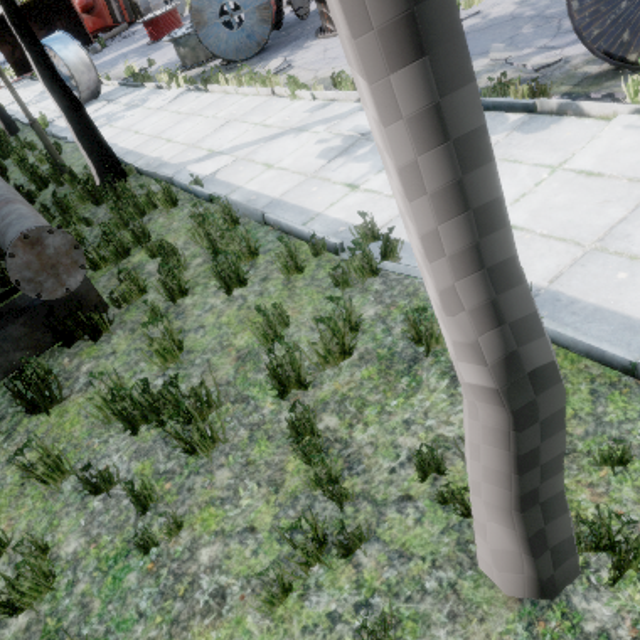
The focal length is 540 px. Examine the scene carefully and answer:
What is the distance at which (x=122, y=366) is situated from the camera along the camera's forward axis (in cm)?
538

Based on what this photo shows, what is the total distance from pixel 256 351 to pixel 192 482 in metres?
1.38

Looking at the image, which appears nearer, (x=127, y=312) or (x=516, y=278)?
(x=516, y=278)

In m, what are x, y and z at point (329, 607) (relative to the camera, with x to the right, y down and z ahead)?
(0.05, 1.59, 2.87)

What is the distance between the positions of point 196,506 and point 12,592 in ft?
4.18

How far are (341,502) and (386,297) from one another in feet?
6.89

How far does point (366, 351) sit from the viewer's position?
14.4ft

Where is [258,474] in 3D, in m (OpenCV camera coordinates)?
(-0.44, 1.11, 3.75)

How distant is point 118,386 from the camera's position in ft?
15.2

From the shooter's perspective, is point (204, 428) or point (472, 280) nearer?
point (472, 280)

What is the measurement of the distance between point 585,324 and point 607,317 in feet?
0.49

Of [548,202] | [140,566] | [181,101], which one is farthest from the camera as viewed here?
[181,101]

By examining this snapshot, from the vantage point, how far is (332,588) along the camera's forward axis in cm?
295

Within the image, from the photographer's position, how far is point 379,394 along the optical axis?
397 cm

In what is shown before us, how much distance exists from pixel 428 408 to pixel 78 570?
106 inches

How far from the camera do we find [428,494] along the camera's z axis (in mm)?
3223

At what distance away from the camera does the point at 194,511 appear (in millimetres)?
3677

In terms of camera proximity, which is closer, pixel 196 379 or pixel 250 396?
pixel 250 396

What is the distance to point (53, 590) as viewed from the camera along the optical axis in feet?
11.5

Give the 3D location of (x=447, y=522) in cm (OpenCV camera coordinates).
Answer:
(73, 117, 305)

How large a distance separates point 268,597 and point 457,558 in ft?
3.48

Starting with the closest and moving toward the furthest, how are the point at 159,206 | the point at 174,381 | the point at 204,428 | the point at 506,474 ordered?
1. the point at 506,474
2. the point at 204,428
3. the point at 174,381
4. the point at 159,206

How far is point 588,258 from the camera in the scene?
14.4 feet
